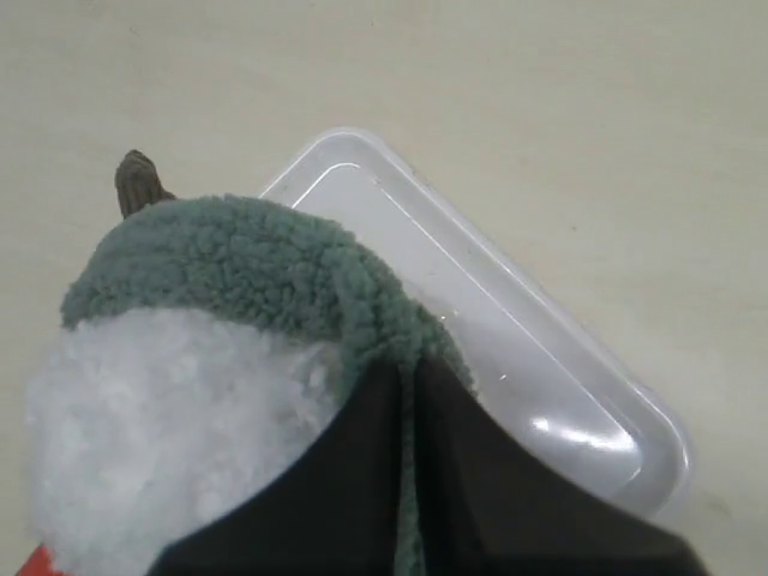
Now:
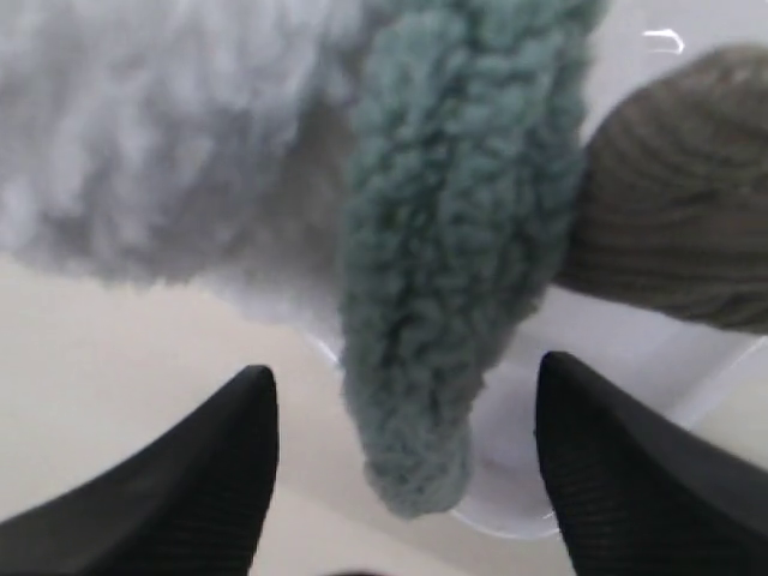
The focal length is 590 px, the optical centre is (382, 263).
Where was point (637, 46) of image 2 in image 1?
[493, 382]
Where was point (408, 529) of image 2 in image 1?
out of view
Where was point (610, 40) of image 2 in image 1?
[477, 375]
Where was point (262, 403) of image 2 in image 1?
on the gripper
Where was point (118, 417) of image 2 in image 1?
out of view
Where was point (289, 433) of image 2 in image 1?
out of view
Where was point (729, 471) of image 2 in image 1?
on the gripper
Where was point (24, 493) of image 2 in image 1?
out of view
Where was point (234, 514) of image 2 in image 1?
on the gripper
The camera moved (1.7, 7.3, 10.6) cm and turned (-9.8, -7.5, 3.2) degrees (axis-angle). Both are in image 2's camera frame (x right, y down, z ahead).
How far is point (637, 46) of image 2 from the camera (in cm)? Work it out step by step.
Same point in image 1: (493, 382)
Lens distortion: small
Corrected for the turn = (493, 382) rotated by (9.8, 7.5, -3.2) degrees = (576, 273)
Parallax in y = 273 - 46 = 227 px
Pixels from centre = 273 - 263 = 10 px
Depth = (focal length × move down - pixels from centre × move ahead) / parallax = (590 × 7.3 - 10 × 10.6) / 227 = (4307 - 106) / 227 = 4201 / 227 = 18.5 cm
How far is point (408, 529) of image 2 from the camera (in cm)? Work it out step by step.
Same point in image 1: out of view, so can't triangulate
Depth ≈ 21.0 cm
